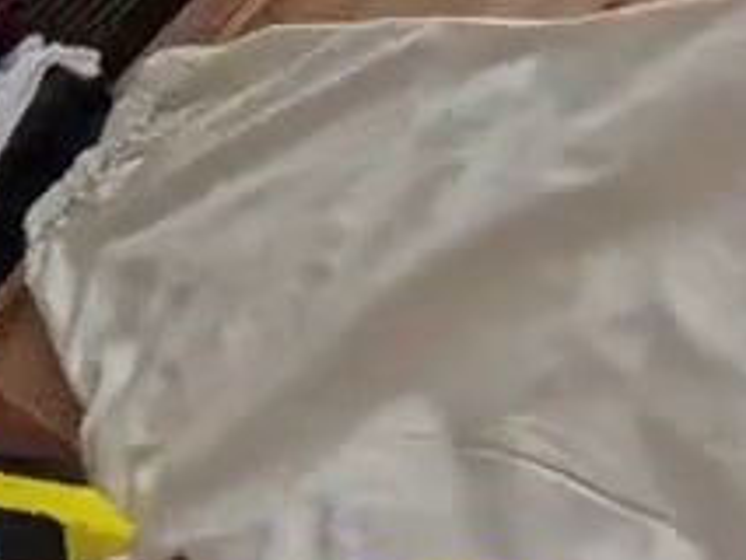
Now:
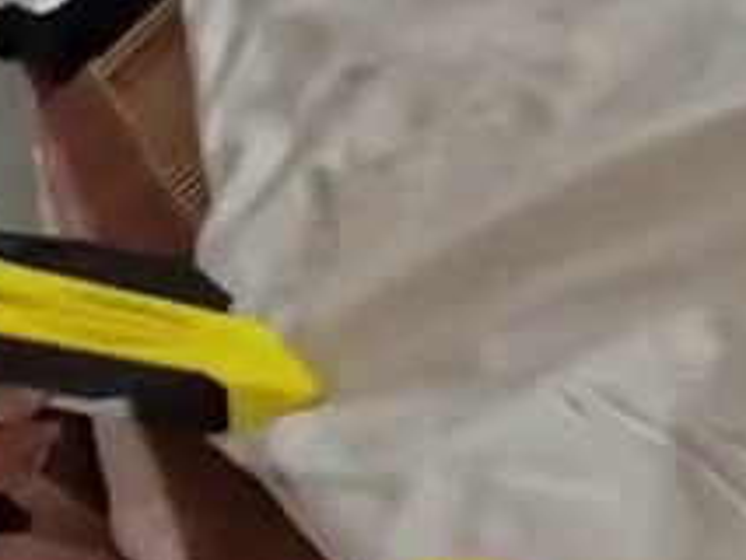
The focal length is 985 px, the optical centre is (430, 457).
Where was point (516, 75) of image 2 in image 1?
[299, 253]
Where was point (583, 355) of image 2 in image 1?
[387, 417]
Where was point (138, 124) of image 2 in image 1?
[4, 384]
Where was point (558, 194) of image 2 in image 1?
[348, 323]
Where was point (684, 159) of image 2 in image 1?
[430, 271]
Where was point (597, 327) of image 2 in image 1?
[393, 397]
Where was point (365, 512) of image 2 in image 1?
out of view
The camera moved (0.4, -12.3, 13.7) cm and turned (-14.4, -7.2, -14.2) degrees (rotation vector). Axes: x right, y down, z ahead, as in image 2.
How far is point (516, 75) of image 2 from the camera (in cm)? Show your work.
Match in image 1: (299, 253)
Lens distortion: too large to triangulate
Estimated depth ≈ 60.1 cm
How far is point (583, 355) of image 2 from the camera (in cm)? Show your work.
Match in image 1: (387, 417)
Lens distortion: small
Without the rotation = (387, 417) rotated by (14.4, 7.2, 14.2) degrees = (555, 169)
Disparity in y = 169 - 355 = -186 px
Pixels from centre = 169 - 457 = -288 px
Depth = (focal length · move down - pixels from centre · move ahead) / disparity = (985 · (-12.3) - (-288) · 13.7) / (-186) = (-12115.5 - (-3945.6)) / (-186) = -8169.9 / (-186) = 43.9 cm
